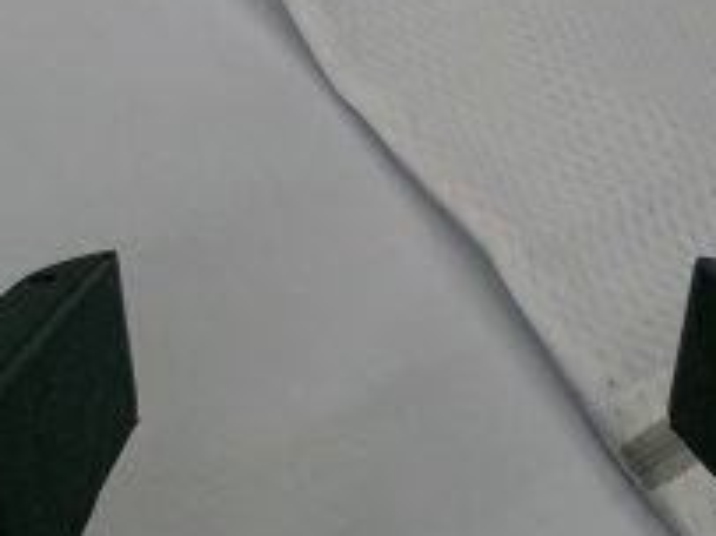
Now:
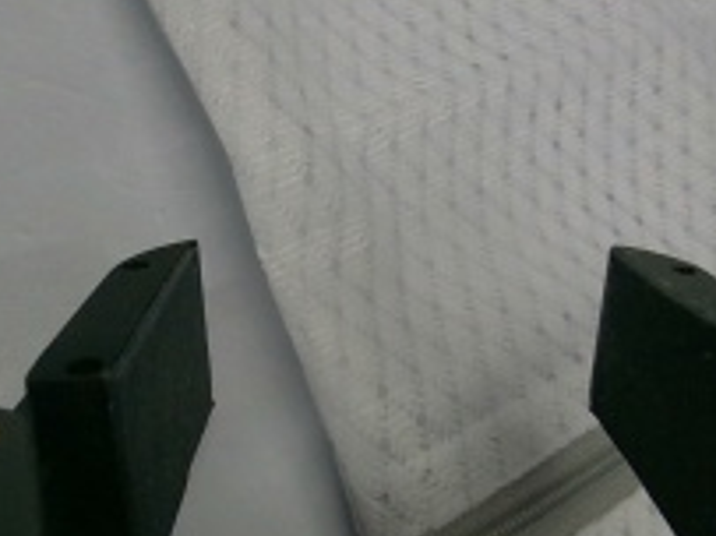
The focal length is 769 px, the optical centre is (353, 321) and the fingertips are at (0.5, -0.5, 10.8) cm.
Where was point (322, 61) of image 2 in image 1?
[520, 197]
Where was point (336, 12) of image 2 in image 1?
[520, 172]
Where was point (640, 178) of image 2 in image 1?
out of view
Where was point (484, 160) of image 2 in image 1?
[628, 237]
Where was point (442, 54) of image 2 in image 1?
[586, 185]
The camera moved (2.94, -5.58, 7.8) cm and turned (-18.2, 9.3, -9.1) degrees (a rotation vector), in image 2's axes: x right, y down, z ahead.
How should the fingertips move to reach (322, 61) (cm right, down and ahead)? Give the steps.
Same point in image 1: (520, 197)
Lens distortion: small
Without the rotation = (520, 197) rotated by (18.2, -9.3, 9.1) degrees = (442, -48)
Shift in x = 442 - 322 = 120 px
Pixels from centre = 442 - 353 = 89 px
Depth = (focal length · move right - pixels from centre · move ahead) / shift = (769 · 2.94 - 89 · 7.8) / 120 = (2260.86 - 694.2) / 120 = 1566.66 / 120 = 13.1 cm
Right of the camera = (x - centre x) · depth / focal length = (322 - 353) · 13.1 / 769 = -0.5 cm
Down from the camera = (y - centre y) · depth / focal length = (61 - 321) · 13.1 / 769 = -4.4 cm
Offset = (right, down, depth) - fingertips = (-0.5, -4.4, 13.1) - (0.5, -0.5, 10.8) = (-1.0, -3.9, 2.3) cm
Between the fingers? no
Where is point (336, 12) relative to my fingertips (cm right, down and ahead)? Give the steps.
Same point in image 1: (520, 172)
Lens distortion: small
Without the rotation = (520, 172) rotated by (18.2, -9.3, 9.1) degrees = (448, -77)
Shift in x = 448 - 336 = 112 px
Pixels from centre = 448 - 353 = 95 px
Depth = (focal length · move right - pixels from centre · move ahead) / shift = (769 · 2.94 - 95 · 7.8) / 112 = (2260.86 - 741) / 112 = 1519.86 / 112 = 13.6 cm
Right of the camera = (x - centre x) · depth / focal length = (336 - 353) · 13.6 / 769 = -0.3 cm
Down from the camera = (y - centre y) · depth / focal length = (12 - 321) · 13.6 / 769 = -5.5 cm
Offset = (right, down, depth) - fingertips = (-0.3, -5.5, 13.6) - (0.5, -0.5, 10.8) = (-0.8, -5.0, 2.8) cm
Between the fingers? no
